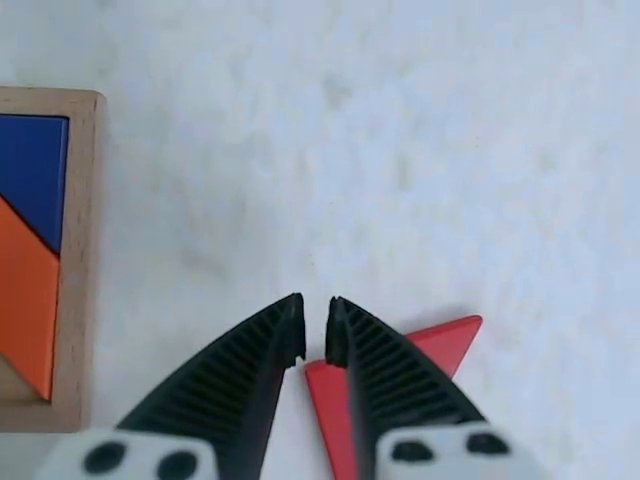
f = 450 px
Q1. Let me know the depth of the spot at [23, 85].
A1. ~0.159 meters

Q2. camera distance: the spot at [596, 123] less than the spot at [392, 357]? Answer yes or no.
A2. No

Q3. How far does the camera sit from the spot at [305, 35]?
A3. ~0.165 meters

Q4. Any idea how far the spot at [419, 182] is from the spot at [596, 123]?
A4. ~0.071 meters

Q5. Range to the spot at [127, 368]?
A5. ~0.161 meters

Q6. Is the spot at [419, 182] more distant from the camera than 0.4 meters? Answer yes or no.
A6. No

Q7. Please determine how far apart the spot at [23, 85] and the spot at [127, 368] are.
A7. ~0.107 meters

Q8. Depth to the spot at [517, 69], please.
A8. ~0.169 meters

